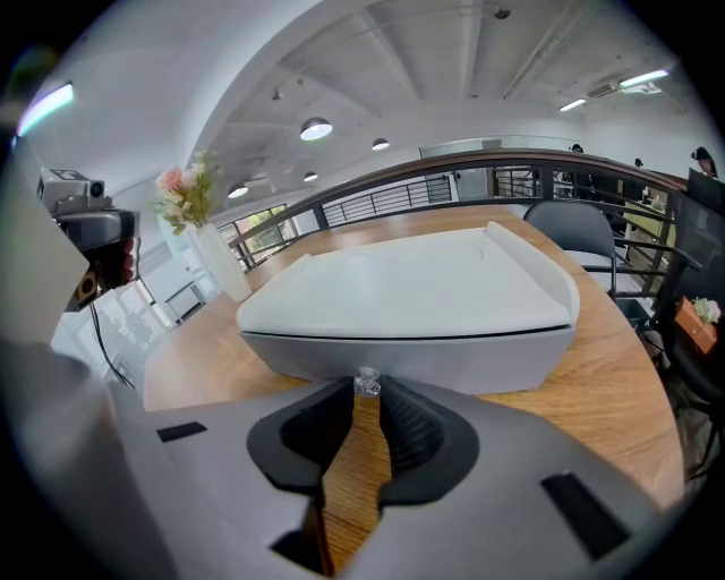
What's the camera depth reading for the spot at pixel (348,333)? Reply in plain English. Close to 109 mm.
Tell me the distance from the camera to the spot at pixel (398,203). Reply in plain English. It's about 5833 mm away.
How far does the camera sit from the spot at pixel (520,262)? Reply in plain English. That's 106 mm.
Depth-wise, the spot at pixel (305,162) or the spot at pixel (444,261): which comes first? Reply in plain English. The spot at pixel (444,261), by the look of it.
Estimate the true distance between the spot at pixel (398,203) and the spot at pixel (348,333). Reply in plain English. My estimate is 6707 mm.
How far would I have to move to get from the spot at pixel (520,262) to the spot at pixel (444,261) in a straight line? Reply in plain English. I get 62 mm.
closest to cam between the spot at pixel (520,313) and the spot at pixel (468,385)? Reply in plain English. Closer: the spot at pixel (520,313)
